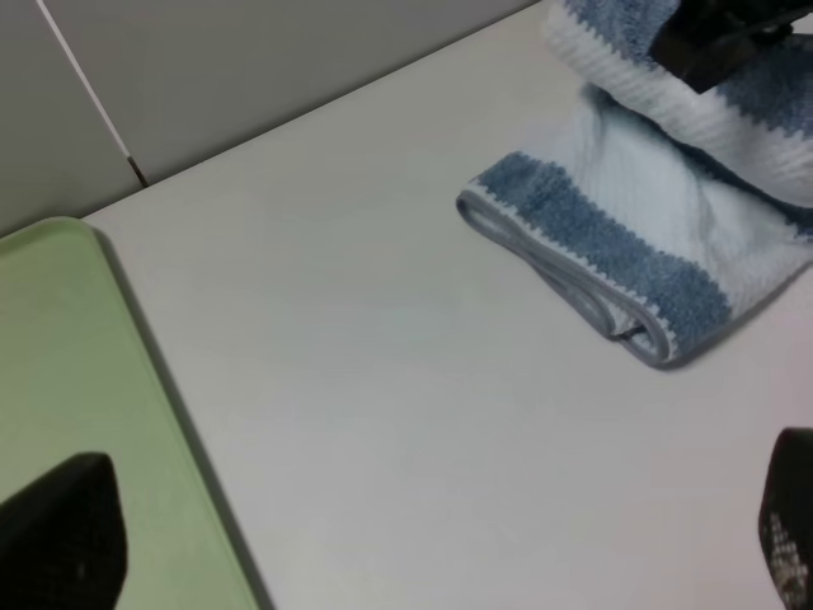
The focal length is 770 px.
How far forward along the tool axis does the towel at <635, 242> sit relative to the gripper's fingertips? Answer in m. 0.350 m
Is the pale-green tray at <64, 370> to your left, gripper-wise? Yes
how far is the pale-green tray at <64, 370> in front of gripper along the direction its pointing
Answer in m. 0.348 m
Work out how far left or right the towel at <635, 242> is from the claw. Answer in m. Right by 0.134 m
